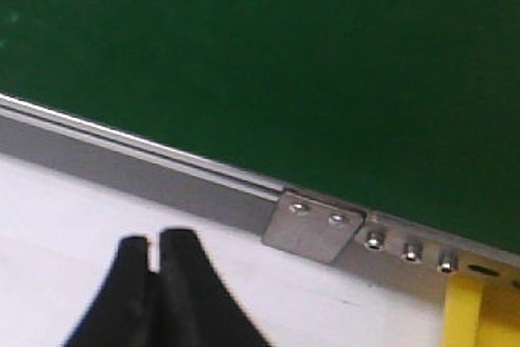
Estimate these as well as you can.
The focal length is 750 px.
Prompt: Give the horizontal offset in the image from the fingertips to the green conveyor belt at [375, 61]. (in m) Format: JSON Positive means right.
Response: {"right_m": 0.093}

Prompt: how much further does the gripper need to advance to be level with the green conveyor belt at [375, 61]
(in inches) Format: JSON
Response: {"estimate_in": 8.4}

